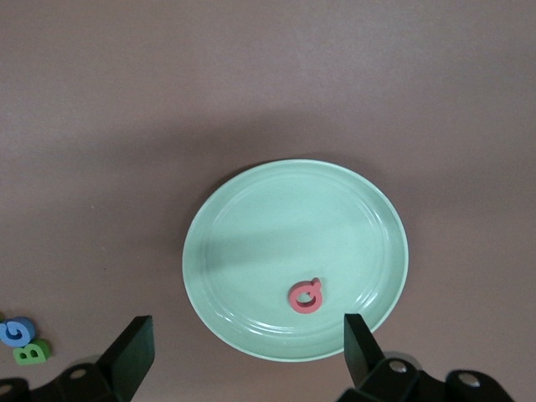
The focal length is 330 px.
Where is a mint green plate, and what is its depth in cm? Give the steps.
Position in the image: (276, 226)
Edges: (182, 261), (408, 261)
Apparent size = 408 - 182 = 226 px
True size: about 20.0 cm
Depth = focal length * true size / apparent size = 330 * 20.0 / 226 = 29.2 cm
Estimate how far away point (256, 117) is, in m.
0.269
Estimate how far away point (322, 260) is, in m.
0.303
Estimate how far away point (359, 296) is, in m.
0.312
